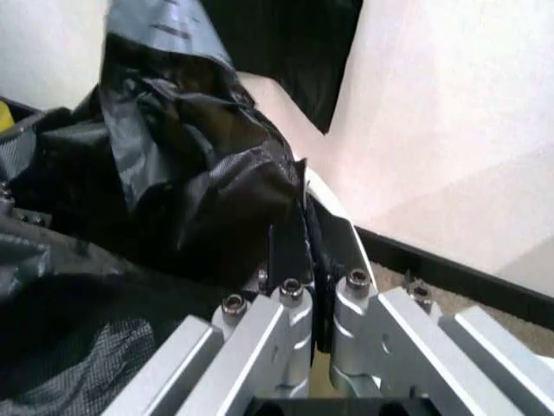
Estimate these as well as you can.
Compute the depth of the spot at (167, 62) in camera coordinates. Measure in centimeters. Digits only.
16.7
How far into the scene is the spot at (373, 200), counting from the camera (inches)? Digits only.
18.0
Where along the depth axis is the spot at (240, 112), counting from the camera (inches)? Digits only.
6.1
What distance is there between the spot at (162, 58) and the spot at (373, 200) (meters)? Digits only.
0.373
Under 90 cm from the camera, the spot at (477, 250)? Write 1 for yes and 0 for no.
1
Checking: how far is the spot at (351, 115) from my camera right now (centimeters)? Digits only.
41.0
